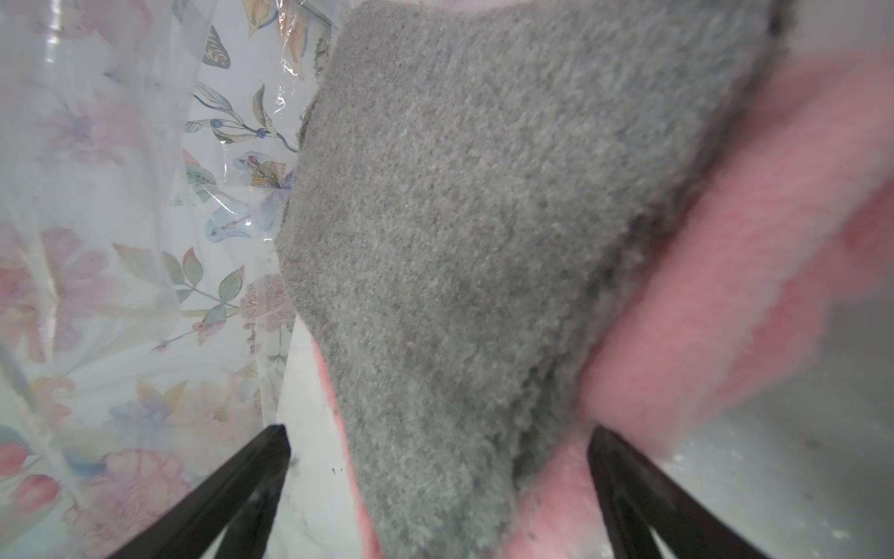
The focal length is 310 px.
The vertical component of the grey blanket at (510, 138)'s offset from the gripper axis, in the wrist image, is 0.08m up.
Horizontally, the grey blanket is offset from the gripper to the right.
The remaining forward travel before the fingers are even with the grey blanket is 0.06m.
